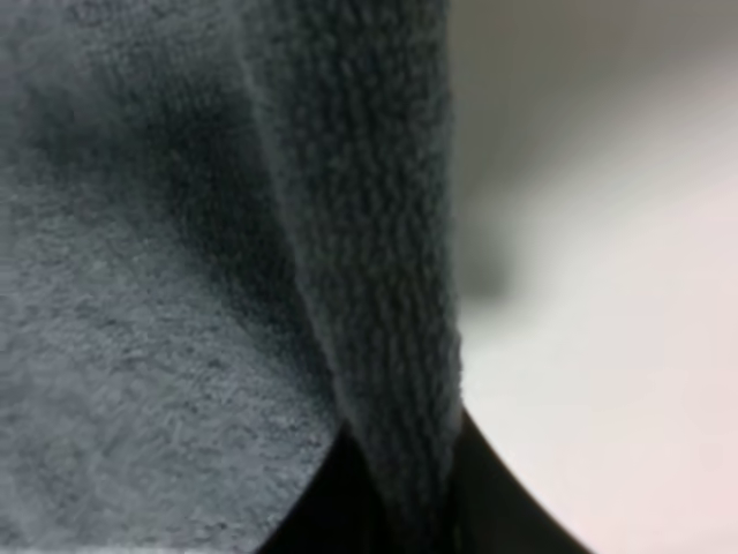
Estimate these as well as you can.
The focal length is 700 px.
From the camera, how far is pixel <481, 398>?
Estimated at 15.7 cm.
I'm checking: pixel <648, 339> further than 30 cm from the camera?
no
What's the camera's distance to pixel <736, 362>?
It's roughly 14.8 cm from the lens.
